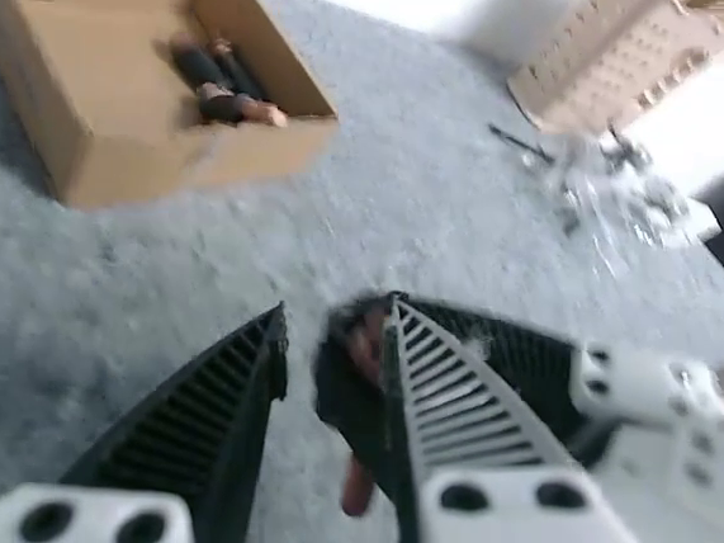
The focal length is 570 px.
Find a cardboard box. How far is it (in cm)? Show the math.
Position in the image: (74, 9)
Edges: (3, 78), (276, 28)
Apparent size = sqrt((276 - 3)^2 + (78 - 28)^2) = 278 px
Actual size: about 16.3 cm
Distance = focal length * actual size / apparent size = 570 * 16.3 / 278 = 33.4 cm
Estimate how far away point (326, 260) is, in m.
0.319
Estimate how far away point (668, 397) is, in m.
0.141
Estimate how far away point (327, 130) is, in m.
0.317
